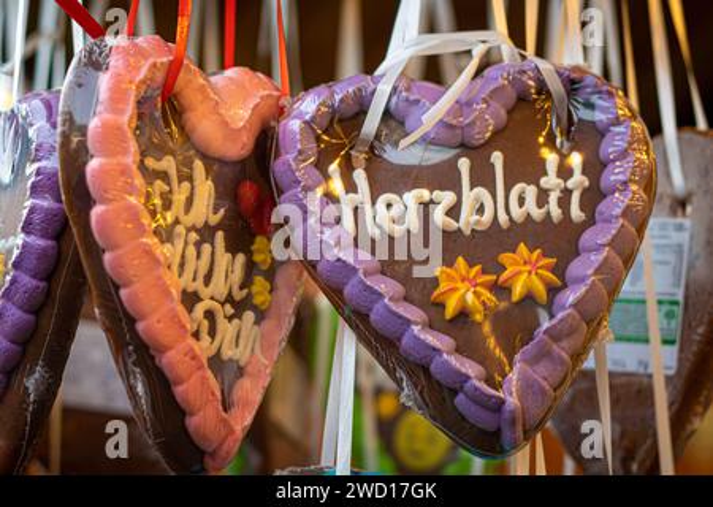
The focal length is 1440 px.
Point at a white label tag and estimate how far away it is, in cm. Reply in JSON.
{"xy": [636, 301], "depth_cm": 74.9}
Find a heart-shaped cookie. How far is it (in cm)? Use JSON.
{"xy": [178, 240], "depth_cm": 54.1}
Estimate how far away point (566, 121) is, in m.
0.59
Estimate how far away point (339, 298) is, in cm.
56.2
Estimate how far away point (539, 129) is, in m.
0.59
